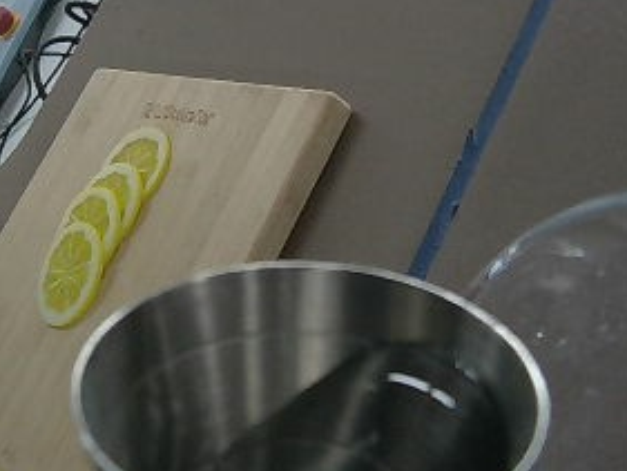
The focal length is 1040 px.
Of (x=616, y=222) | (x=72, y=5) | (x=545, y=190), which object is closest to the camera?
(x=616, y=222)

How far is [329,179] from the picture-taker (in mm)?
511

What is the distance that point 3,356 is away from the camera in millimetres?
592

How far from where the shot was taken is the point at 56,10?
106.9 cm

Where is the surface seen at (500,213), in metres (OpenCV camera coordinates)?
(0.076, -0.010, 0.436)

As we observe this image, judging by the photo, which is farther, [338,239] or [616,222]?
[338,239]

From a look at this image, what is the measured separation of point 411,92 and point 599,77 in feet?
0.318

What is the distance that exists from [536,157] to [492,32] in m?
0.080

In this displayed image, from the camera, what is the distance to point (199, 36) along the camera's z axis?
65.4cm

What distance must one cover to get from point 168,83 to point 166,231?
113 mm

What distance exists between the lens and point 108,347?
0.186 meters

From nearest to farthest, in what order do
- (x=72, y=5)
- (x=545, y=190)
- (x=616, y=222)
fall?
(x=616, y=222), (x=545, y=190), (x=72, y=5)

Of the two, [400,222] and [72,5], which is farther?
[72,5]

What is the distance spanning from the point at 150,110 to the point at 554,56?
258 millimetres

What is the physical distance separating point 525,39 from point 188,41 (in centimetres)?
25.8

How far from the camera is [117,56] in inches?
28.03

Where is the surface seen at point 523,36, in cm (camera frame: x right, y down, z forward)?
(9.4, -9.0, 47.4)

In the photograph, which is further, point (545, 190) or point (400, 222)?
point (400, 222)

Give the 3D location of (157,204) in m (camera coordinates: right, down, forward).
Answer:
(-0.085, -0.017, 0.564)

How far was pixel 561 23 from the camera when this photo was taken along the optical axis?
1.519ft

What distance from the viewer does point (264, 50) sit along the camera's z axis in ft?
1.968

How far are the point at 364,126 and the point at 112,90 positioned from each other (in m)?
0.219

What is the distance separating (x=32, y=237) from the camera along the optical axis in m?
0.635
